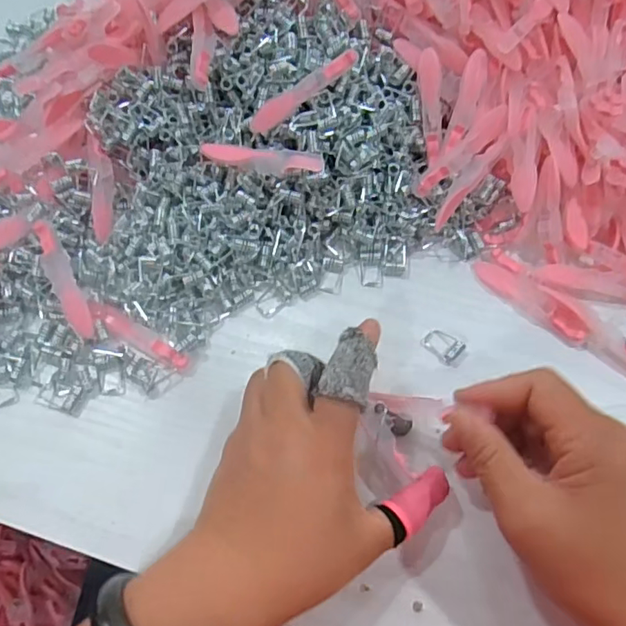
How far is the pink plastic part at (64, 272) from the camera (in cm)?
33.1
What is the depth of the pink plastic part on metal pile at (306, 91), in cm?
35.0
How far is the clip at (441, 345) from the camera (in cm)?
33.6
